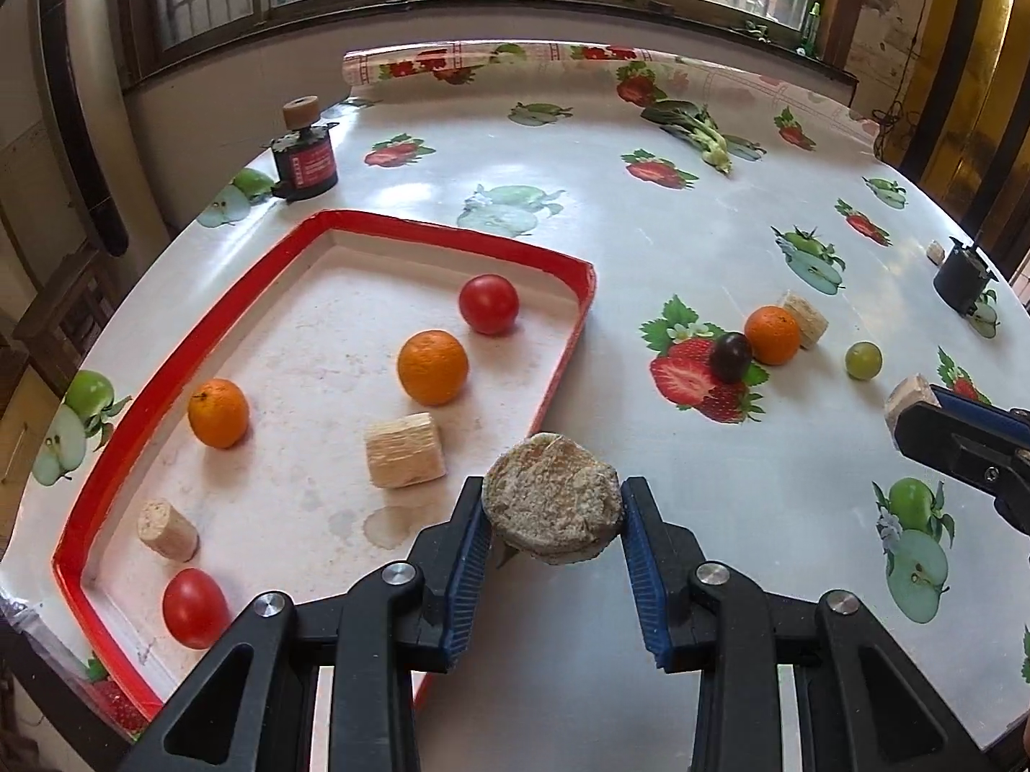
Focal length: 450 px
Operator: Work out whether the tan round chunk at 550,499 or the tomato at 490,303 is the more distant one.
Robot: tomato
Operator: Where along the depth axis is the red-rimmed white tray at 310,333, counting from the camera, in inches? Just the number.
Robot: 9.2
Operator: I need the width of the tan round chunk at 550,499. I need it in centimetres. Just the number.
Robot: 3.5
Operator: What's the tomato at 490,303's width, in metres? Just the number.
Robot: 0.032
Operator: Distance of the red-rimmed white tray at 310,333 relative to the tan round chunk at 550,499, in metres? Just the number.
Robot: 0.201
